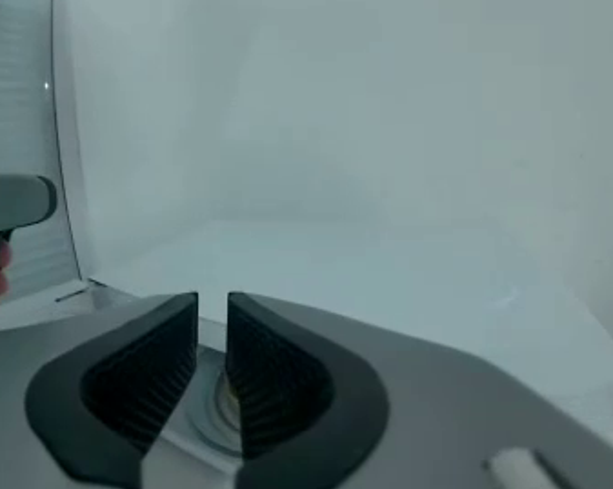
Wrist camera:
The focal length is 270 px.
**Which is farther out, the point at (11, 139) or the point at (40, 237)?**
The point at (40, 237) is further away.

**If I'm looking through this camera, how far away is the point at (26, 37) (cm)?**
Its depth is about 22.5 cm.

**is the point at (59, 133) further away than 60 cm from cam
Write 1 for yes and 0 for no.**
0

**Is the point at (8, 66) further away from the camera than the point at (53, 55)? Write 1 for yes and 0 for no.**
0

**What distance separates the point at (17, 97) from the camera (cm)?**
Roughly 25.3 cm from the viewpoint.

